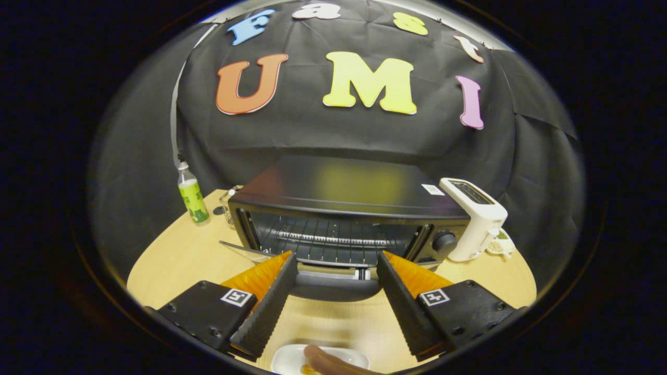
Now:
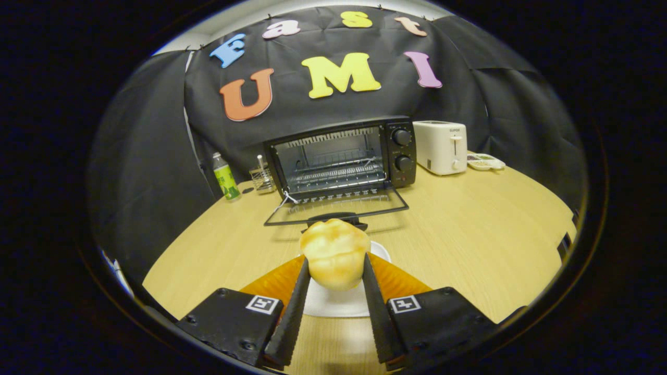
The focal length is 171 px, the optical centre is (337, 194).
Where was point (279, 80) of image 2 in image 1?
[290, 71]
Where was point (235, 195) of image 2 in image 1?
[203, 219]
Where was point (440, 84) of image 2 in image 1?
[481, 125]
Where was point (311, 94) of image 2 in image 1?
[327, 99]
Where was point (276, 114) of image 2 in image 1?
[274, 116]
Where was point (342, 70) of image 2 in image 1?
[375, 77]
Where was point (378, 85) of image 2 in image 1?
[413, 109]
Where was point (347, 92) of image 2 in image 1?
[373, 109]
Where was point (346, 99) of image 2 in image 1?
[369, 117]
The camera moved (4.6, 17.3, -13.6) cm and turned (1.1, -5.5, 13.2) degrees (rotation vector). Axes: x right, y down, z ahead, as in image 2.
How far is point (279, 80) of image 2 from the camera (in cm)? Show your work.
Same point in image 1: (290, 71)
Lens distortion: too large to triangulate
Depth ≈ 60.7 cm
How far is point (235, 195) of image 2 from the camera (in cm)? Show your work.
Same point in image 1: (203, 219)
Lens distortion: too large to triangulate
Depth ≈ 53.9 cm
